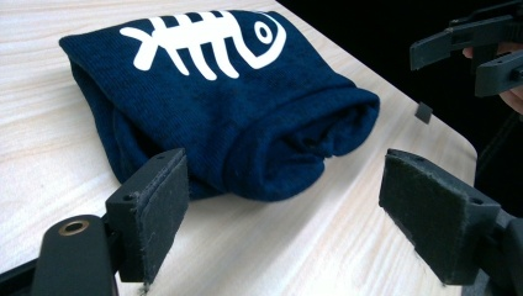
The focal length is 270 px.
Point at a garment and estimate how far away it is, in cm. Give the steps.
Location: (211, 83)
Edge pixels: (90, 105), (379, 105)
Size in the image = 379 - 90 = 289 px
True size ≈ 21.6 cm
Depth = focal length × true size / size in the image = 270 × 21.6 / 289 = 20.2 cm
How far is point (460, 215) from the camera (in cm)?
6.4
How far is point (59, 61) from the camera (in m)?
0.203
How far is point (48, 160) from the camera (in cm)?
15.4
